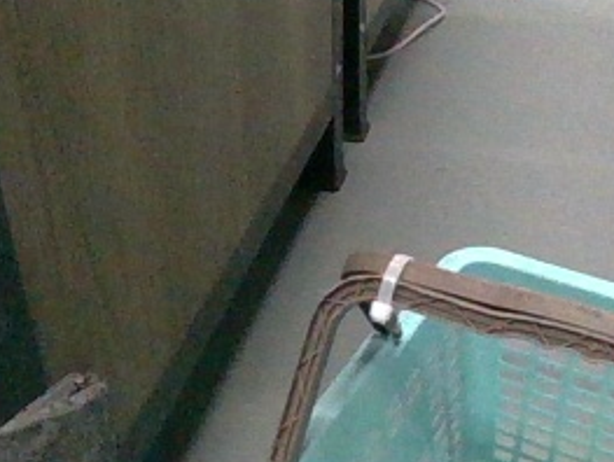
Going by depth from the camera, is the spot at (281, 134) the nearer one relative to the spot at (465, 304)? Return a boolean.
false
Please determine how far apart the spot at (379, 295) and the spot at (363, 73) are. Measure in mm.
About 803 mm.
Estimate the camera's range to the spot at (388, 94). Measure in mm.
About 1397 mm from the camera.
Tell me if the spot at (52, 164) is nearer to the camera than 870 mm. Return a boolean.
true
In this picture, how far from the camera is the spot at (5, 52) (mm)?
I'd estimate 443 mm.
